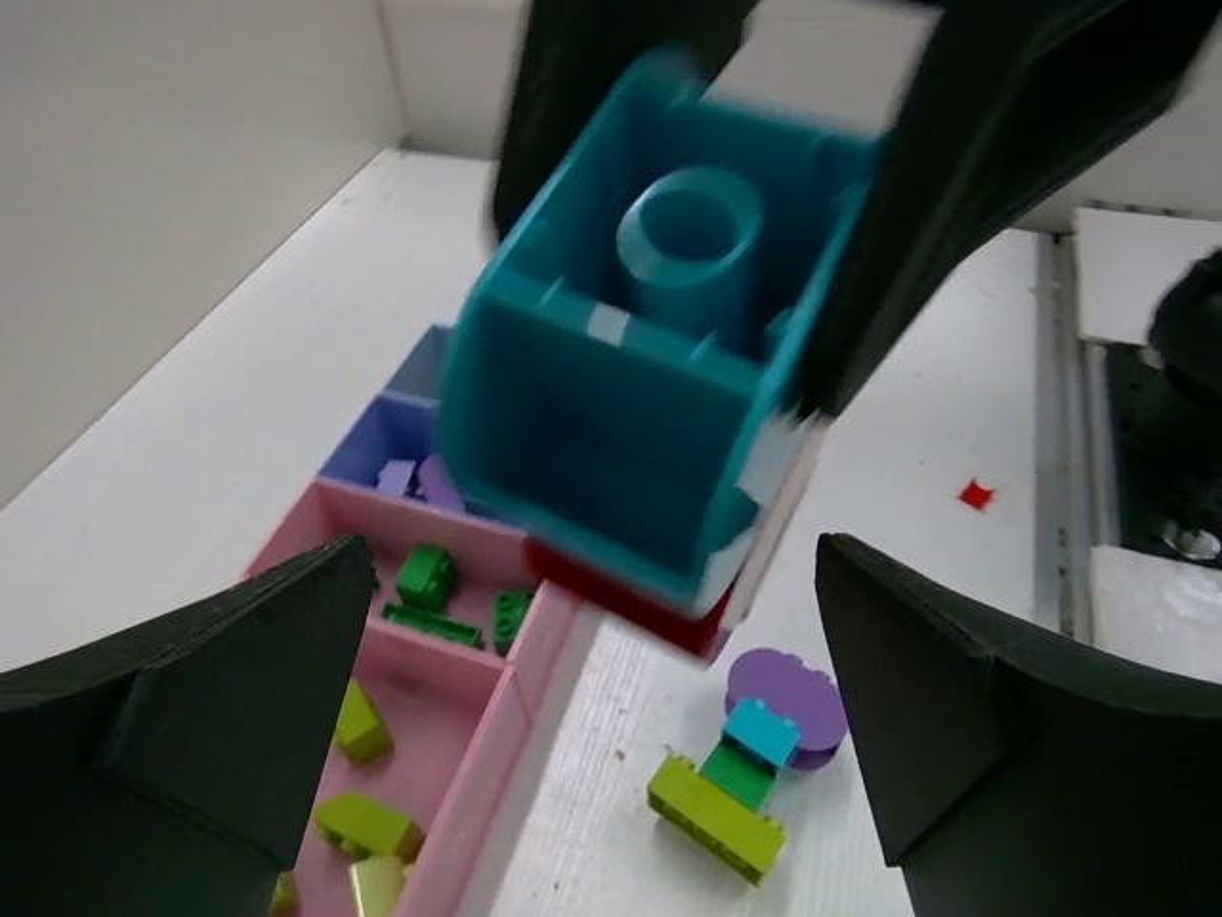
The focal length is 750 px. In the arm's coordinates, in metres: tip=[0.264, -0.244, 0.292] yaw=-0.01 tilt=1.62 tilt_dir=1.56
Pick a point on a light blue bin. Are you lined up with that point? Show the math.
Light blue bin: at (673, 304)
Going straight down, the gripper lands at: (587, 550)
Offset right in the picture ≈ 0.017 m
Offset up in the picture ≈ -0.024 m, ignoring height (the point only appears above the landing spot because of the viewpoint)
Picture right, in the arm's axes = (cos(yaw), sin(yaw)) = (cos(-0.01), sin(-0.01)) = (1.000, -0.010)
Picture up, in the arm's axes = (-sin(yaw), cos(yaw)) = (0.010, 1.000)
Move = offset right × picture right + offset up × picture up = 0.017 × (1.000, -0.010) + (-0.024) × (0.010, 1.000) = (0.017, -0.024) m
Goal = tip + move = (0.264, -0.244) + (0.017, -0.024) = (0.281, -0.268) m
Length of the move = √(0.017² + (-0.024)²) = 0.029 m
Lined up (within 0.02 m)? 0.029 ≥ 0.02, so no
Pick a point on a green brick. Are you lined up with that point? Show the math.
Green brick: at (732, 768)
Going straight down, the gripper lands at: (587, 550)
Offset right in the picture ≈ 0.043 m
Offset up in the picture ≈ 0.041 m, ignoring height (the point only appears below the landing spot because of the viewpoint)
Picture right, in the arm's axes = (cos(yaw), sin(yaw)) = (cos(-0.01), sin(-0.01)) = (1.000, -0.010)
Picture up, in the arm's axes = (-sin(yaw), cos(yaw)) = (0.010, 1.000)
Move = offset right × picture right + offset up × picture up = 0.043 × (1.000, -0.010) + 0.041 × (0.010, 1.000) = (0.043, 0.041) m
Goal = tip + move = (0.264, -0.244) + (0.043, 0.041) = (0.307, -0.203) m
Length of the move = √(0.043² + 0.041²) = 0.059 m
Lined up (within 0.02 m)? 0.059 ≥ 0.02, so no
